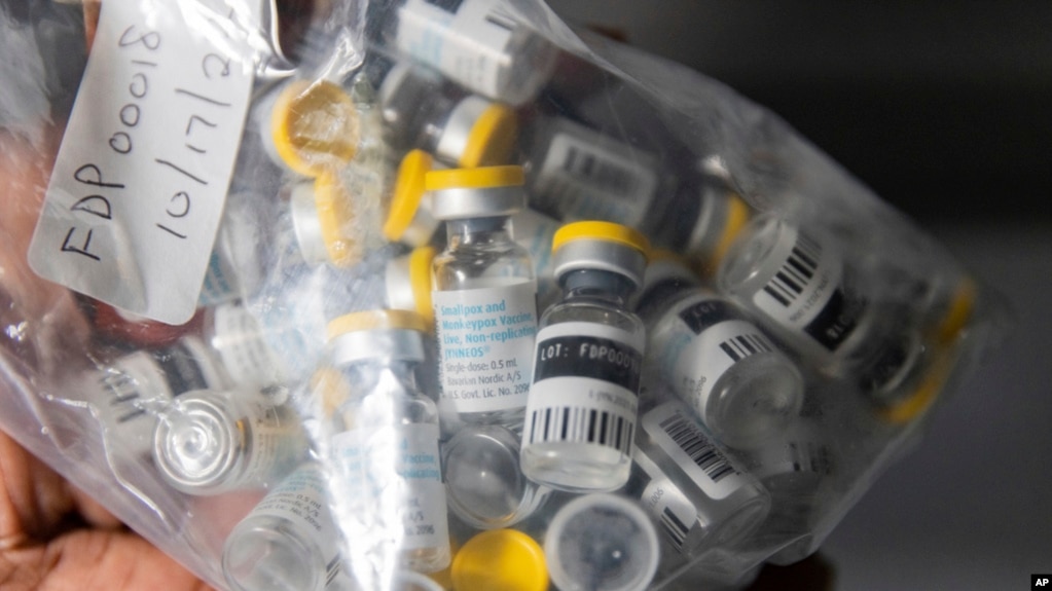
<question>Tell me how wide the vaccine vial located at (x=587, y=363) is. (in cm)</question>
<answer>The vaccine vial located at (x=587, y=363) is roughly 1.5 cm across.</answer>
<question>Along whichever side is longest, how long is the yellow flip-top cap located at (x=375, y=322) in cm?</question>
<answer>The true length of the yellow flip-top cap located at (x=375, y=322), not its pixel size, is 1.4 cm.</answer>
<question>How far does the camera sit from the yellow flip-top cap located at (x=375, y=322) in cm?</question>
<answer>Along the camera's viewing axis, the yellow flip-top cap located at (x=375, y=322) is 18.1 cm out.</answer>
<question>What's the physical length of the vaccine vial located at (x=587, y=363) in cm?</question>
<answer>The estimated length of the vaccine vial located at (x=587, y=363) is 3.8 cm.</answer>
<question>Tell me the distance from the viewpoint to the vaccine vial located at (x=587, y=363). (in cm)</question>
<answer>The distance from the camera to the vaccine vial located at (x=587, y=363) comes out to 17.4 cm.</answer>
